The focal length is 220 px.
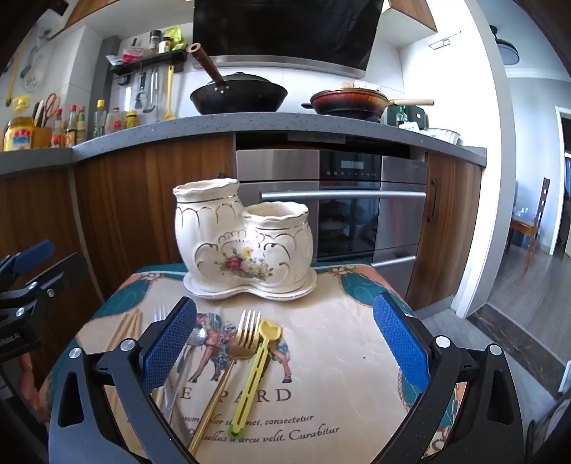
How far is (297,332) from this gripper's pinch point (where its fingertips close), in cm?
11.8

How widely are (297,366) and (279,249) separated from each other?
12.3 centimetres

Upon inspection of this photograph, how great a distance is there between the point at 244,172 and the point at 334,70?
89.8 cm

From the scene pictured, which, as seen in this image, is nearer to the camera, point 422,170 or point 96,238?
point 96,238

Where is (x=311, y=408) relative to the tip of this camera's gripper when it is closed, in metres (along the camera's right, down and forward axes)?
(0.019, 0.100, 0.005)

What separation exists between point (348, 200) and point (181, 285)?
1.477 feet

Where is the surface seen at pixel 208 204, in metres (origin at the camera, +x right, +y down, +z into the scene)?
(-0.084, -0.034, 0.228)

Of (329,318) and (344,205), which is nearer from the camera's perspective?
(329,318)

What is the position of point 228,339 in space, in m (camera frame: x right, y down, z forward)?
(-0.062, 0.112, 0.214)

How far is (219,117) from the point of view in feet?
1.335

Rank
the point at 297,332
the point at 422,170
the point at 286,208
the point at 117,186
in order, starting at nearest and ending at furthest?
the point at 297,332 → the point at 286,208 → the point at 117,186 → the point at 422,170

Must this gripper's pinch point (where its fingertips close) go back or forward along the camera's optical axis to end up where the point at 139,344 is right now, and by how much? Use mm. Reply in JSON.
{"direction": "back", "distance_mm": 69}

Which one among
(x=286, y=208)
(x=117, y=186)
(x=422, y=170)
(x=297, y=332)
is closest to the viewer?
(x=297, y=332)

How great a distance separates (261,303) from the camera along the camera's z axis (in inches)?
10.78

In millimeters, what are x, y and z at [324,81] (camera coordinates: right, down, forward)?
(205, -814, 942)

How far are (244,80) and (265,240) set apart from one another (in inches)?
22.77

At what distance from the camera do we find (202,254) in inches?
9.33

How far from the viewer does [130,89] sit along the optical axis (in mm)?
718

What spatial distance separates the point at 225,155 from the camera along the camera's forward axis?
46.3 centimetres

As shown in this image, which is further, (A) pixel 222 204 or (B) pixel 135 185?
(B) pixel 135 185

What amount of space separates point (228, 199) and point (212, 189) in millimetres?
24

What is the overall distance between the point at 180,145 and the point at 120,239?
0.290 m

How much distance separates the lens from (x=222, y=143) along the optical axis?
0.453 metres

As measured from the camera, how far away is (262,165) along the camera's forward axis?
490 millimetres

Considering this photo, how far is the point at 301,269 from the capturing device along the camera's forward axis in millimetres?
260

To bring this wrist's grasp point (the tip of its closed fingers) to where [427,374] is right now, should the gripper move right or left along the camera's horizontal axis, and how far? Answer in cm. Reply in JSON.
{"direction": "right", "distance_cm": 4.9}

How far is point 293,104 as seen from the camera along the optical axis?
956 mm
